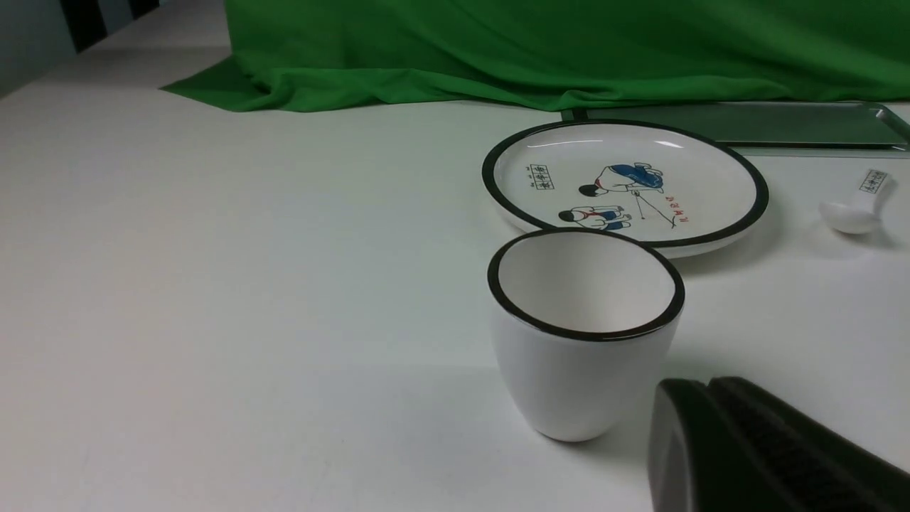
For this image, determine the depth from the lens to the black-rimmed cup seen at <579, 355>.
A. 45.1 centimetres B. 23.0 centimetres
B
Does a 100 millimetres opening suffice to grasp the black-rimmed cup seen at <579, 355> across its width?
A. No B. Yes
B
